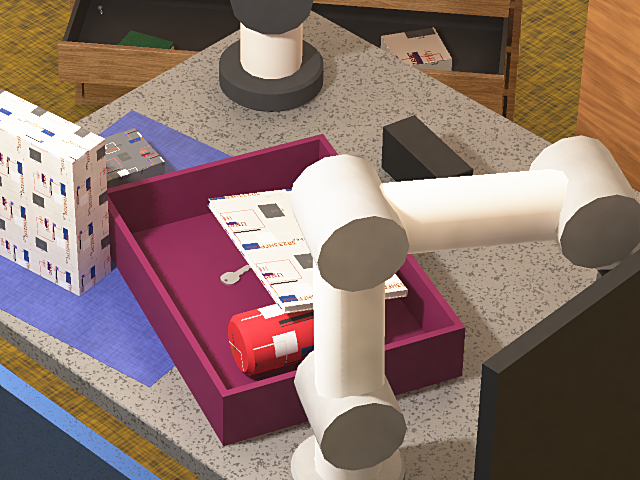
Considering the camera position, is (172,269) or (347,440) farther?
(172,269)

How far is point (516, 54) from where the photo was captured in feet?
15.204

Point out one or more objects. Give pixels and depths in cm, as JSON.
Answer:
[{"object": "box", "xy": [52, 196], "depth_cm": 303.2}]

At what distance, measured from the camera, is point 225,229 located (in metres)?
3.078

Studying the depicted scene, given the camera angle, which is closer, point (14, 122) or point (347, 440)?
point (347, 440)

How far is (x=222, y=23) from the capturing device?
15.295 ft

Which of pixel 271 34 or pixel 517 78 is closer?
pixel 271 34

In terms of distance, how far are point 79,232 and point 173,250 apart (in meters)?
0.162

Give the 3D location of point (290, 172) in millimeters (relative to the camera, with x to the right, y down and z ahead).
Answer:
(-37, -85, 3242)

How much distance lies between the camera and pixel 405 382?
2970mm

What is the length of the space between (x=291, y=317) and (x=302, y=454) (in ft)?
0.623

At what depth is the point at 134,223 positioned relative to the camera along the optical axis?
318.5 centimetres

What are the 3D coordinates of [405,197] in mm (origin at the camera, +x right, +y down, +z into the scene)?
(86, -43, 2609)

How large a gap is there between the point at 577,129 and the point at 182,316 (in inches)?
50.63

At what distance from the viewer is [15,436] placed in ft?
8.259

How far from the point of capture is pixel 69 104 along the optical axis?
4813 millimetres

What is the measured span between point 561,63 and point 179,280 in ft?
6.433

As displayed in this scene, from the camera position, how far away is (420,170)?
3219mm
